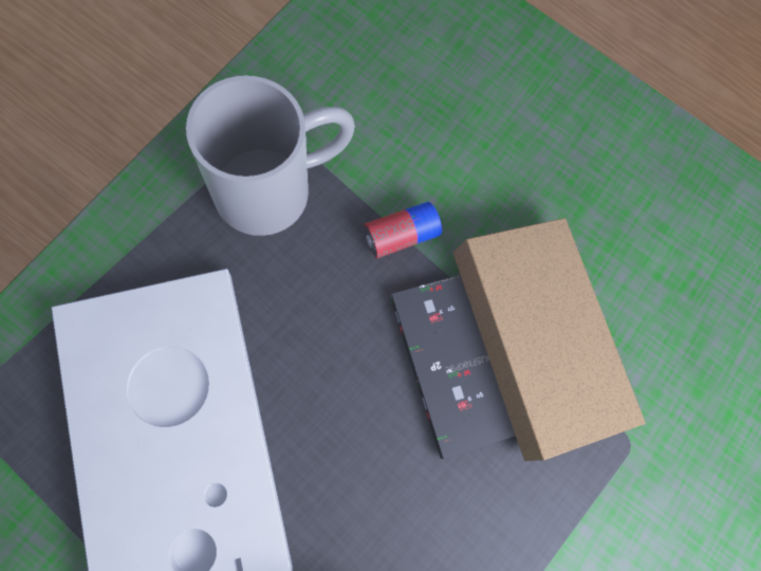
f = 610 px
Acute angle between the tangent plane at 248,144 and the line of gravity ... 0°
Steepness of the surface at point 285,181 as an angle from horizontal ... 90°
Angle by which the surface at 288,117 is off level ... 90°
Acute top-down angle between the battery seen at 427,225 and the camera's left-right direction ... 22°
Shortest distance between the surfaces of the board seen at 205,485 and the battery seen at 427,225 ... 4 inches
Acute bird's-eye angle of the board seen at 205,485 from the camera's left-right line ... 75°
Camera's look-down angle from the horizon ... 74°
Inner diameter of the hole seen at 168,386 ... 2 inches
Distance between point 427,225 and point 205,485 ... 9 inches
